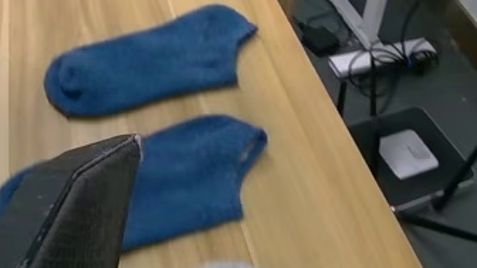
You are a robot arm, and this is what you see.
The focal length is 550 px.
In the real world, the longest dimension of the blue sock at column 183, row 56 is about 171mm.
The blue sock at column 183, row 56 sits 465mm from the camera.
